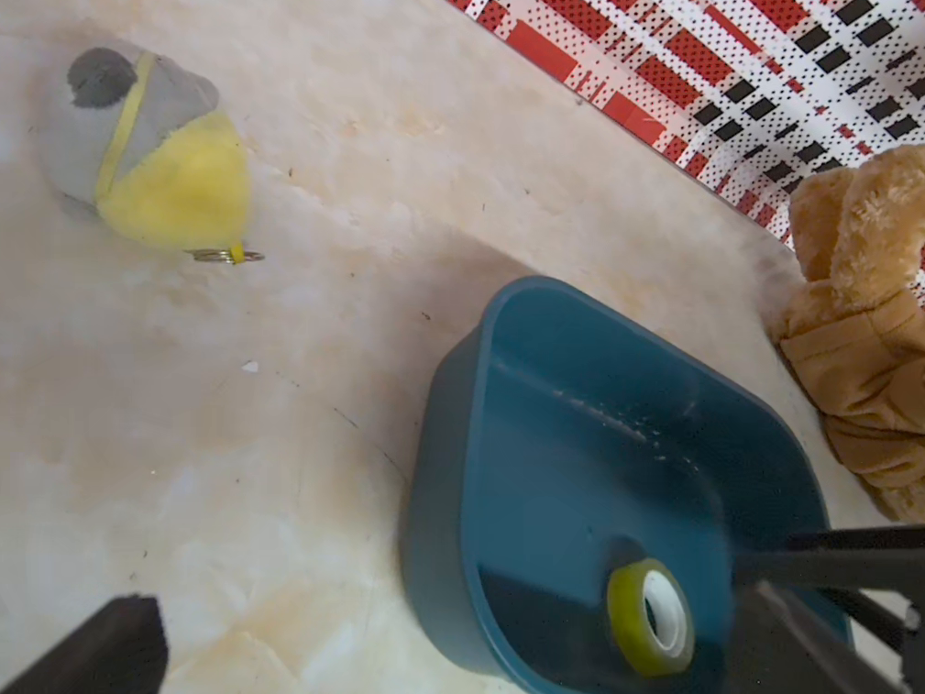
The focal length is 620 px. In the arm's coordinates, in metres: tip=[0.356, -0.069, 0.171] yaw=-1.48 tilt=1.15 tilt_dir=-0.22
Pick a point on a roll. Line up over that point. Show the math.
Roll: pixel (652, 616)
Going straight down, the gripper lands at: (175, 674)
Gap right in the picture: about 0.231 m
Gap up in the picture: about 0.029 m
Picture right, in the arm's axes = (cos(yaw), sin(yaw)) = (cos(-1.48), sin(-1.48)) = (0.091, -0.996)
Picture up, in the arm's axes = (-sin(yaw), cos(yaw)) = (0.996, 0.091)
Move = gap right * picture right + gap up * picture up = 0.231 * (0.091, -0.996) + 0.029 * (0.996, 0.091) = (0.050, -0.227) m
New position = tip + move = (0.356, -0.069) + (0.050, -0.227) = (0.406, -0.296) m
Distance to move = sqrt(0.050^2 + (-0.227)^2) = 0.232 m
Lined up to begin with (within 0.02 m)? 0.232 >= 0.02, so no
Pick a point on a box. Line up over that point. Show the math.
Box: pixel (516, 401)
Going straight down, the gripper lands at: (175, 674)
Gap right in the picture: about 0.149 m
Gap up in the picture: about 0.123 m
Picture right, in the arm's axes = (cos(yaw), sin(yaw)) = (cos(-1.48), sin(-1.48)) = (0.091, -0.996)
Picture up, in the arm's axes = (-sin(yaw), cos(yaw)) = (0.996, 0.091)
Move = gap right * picture right + gap up * picture up = 0.149 * (0.091, -0.996) + 0.123 * (0.996, 0.091) = (0.136, -0.137) m
New position = tip + move = (0.356, -0.069) + (0.136, -0.137) = (0.492, -0.206) m
Distance to move = sqrt(0.136^2 + (-0.137)^2) = 0.193 m
Lined up to begin with (within 0.02 m)? 0.193 >= 0.02, so no
